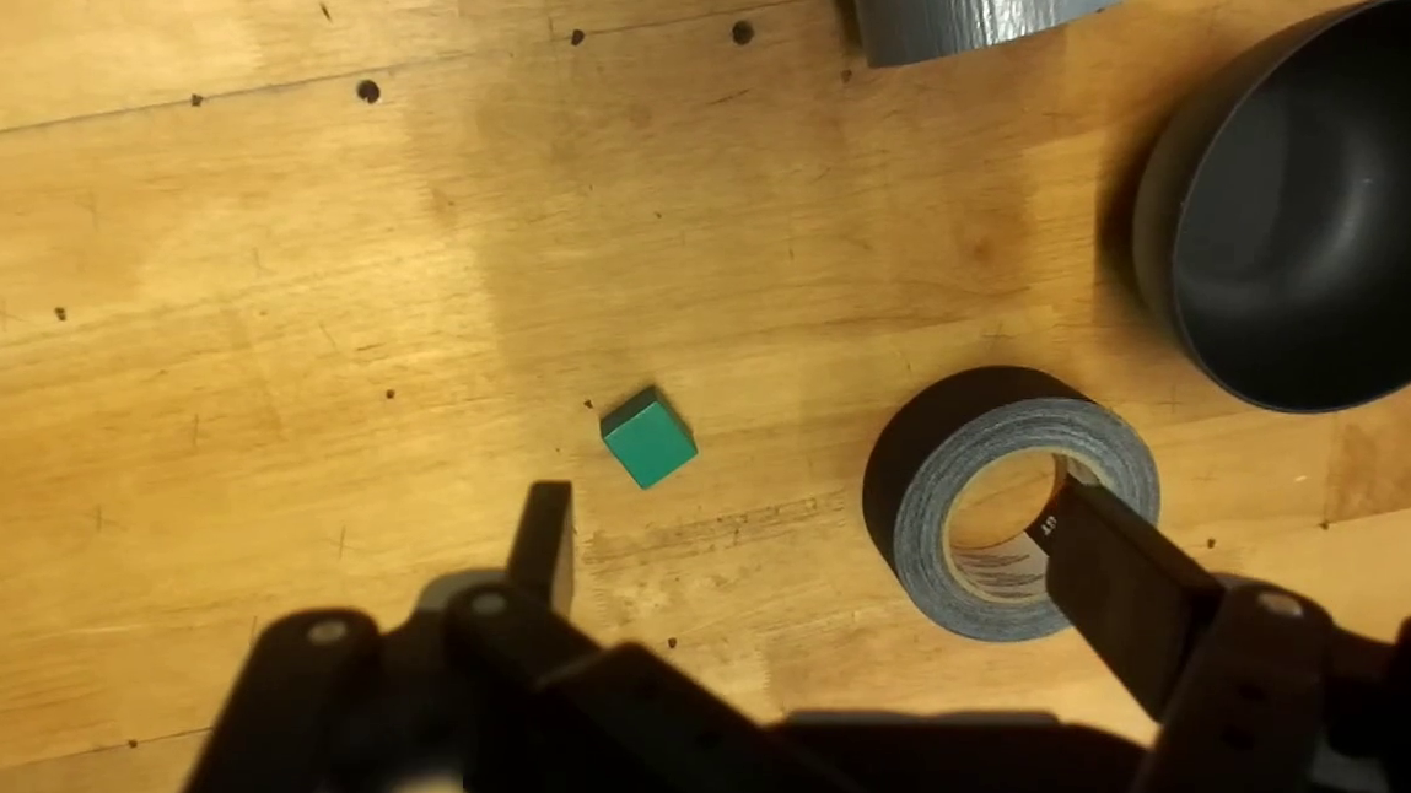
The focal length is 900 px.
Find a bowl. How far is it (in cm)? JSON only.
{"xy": [1285, 244], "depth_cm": 43.1}
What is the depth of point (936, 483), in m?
0.41
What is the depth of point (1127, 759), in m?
0.09
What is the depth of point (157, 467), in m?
0.42
